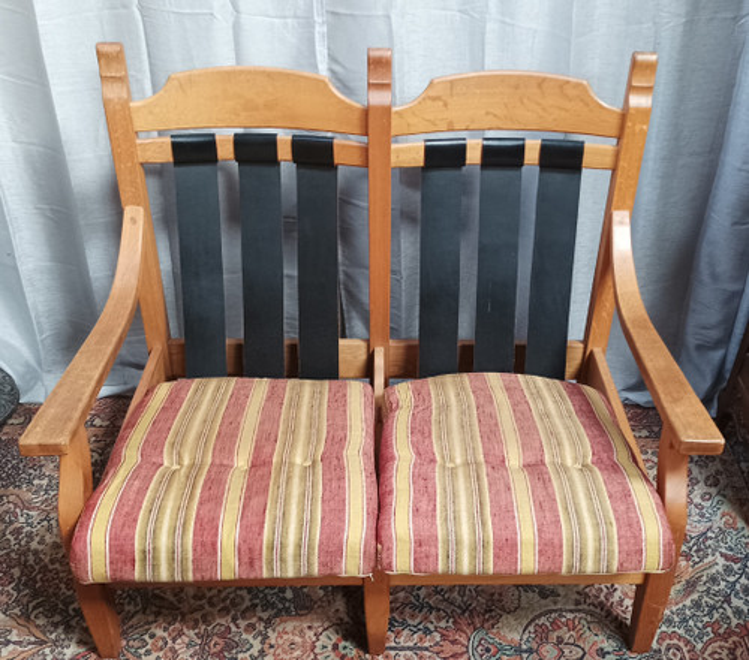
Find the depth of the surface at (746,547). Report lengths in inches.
102.3 in
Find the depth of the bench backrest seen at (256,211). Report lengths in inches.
95.5 in
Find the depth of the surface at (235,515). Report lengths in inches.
83.1 in
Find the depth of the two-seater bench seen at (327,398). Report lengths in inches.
94.2 in
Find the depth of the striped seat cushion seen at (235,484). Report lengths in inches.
85.6 in
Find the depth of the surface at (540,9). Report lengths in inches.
97.1 in
